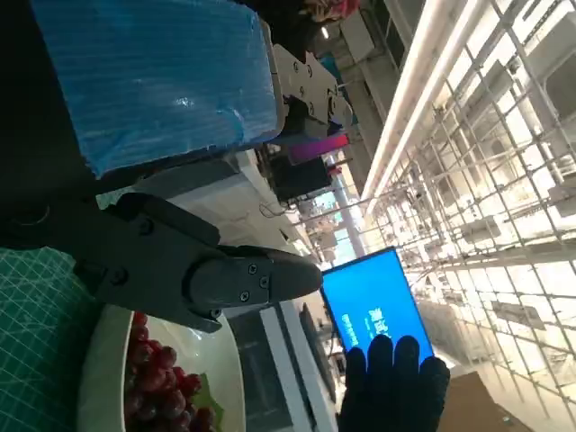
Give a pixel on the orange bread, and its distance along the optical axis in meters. no orange bread in view
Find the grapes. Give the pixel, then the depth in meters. (157, 382), 0.28 meters
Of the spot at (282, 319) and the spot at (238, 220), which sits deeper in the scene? spot at (238, 220)
